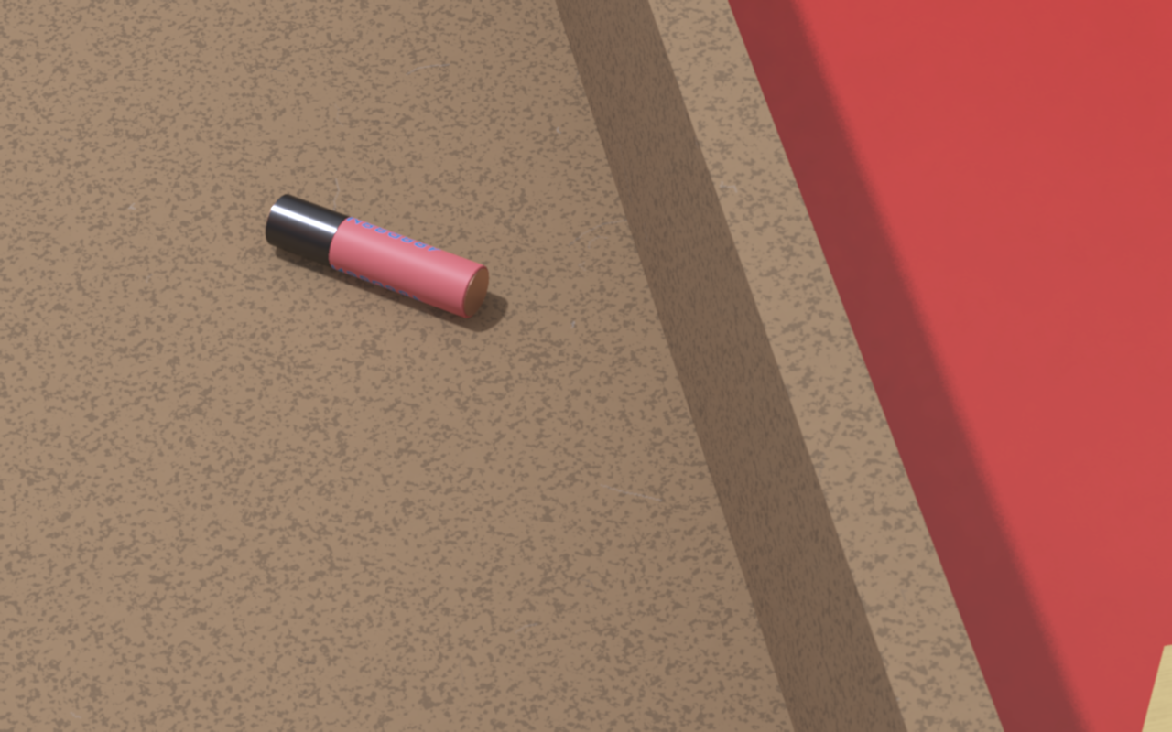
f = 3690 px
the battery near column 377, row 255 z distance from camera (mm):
698
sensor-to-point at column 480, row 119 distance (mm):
738
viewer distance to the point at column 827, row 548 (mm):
574
